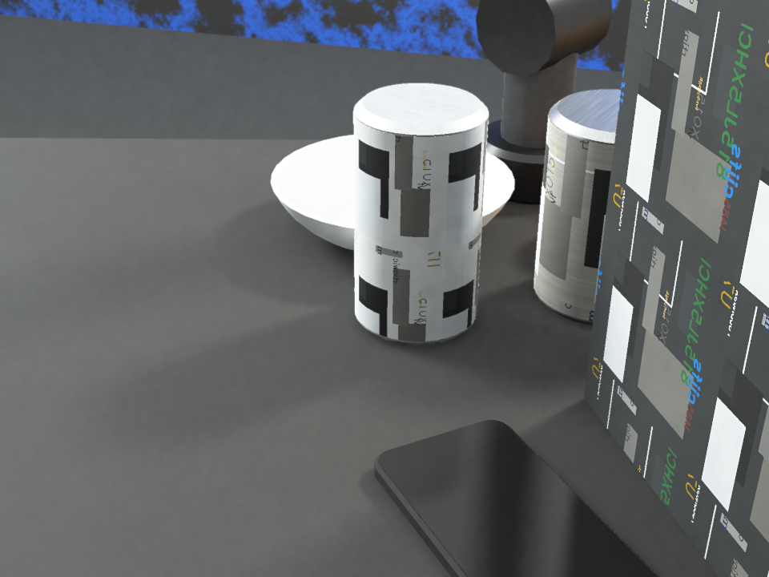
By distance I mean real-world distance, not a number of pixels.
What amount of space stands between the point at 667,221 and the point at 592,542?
129 millimetres

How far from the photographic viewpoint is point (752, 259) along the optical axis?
372 millimetres

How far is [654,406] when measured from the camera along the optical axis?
1.493ft

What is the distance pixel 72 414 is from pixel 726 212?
30.8 centimetres

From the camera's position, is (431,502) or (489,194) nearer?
(431,502)

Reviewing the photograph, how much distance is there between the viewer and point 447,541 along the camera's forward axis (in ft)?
1.40

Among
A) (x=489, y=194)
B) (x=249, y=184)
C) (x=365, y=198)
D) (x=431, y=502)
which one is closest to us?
(x=431, y=502)

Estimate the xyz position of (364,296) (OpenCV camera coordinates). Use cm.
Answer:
(-1.1, 0.4, 56.4)

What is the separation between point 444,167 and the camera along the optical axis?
1.687 feet

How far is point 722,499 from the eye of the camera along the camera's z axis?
16.18 inches

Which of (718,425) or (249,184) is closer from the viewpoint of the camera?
(718,425)

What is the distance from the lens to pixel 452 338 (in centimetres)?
57.1

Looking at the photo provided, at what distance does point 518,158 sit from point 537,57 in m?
0.07

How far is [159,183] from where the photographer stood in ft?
2.43

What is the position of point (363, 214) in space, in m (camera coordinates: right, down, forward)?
(-0.011, -0.037, 0.541)

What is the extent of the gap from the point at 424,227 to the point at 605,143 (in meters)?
0.10

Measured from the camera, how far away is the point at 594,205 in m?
0.55
